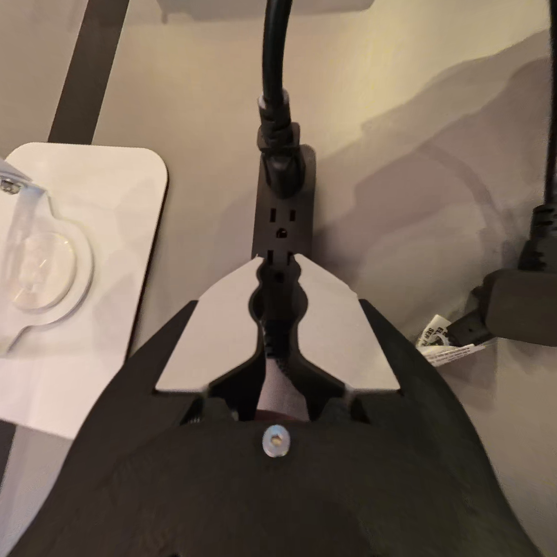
Which one's further back, the grey table at pixel [180, 120] or the black plug at pixel [524, 304]?
grey table

Range to the black connector at pixel [539, 241], in mm? Leave out the unit.
129

Of the two, the black power strip at pixel [283, 223] and pixel [352, 543], which one is farther back?
black power strip at pixel [283, 223]

Is it the case that pixel [405, 231] is closer to the camera than pixel [403, 528]? Reply YES or NO.
NO.

Does the camera see pixel [5, 34] from a shorter distance than pixel [148, 254]? Reply YES or NO.
NO.

Given 100 millimetres, is pixel [352, 126] nearer the camera than that? Reply YES or NO.
NO.

i need the depth for pixel [136, 326]
(Unit: mm) Leave out the unit.
179

